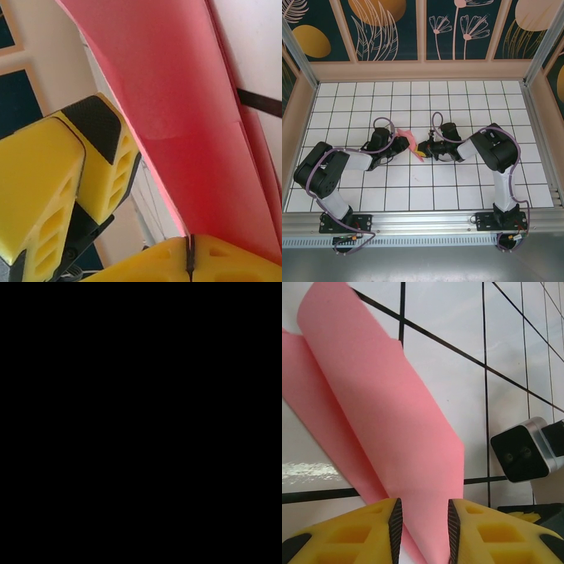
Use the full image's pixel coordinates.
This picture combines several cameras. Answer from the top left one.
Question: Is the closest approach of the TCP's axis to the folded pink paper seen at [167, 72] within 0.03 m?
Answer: No

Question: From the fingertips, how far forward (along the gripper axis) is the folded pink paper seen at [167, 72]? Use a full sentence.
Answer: Projected onto the approach axis, the distance from the fingertips to the folded pink paper seen at [167, 72] comes to 0.012 m.

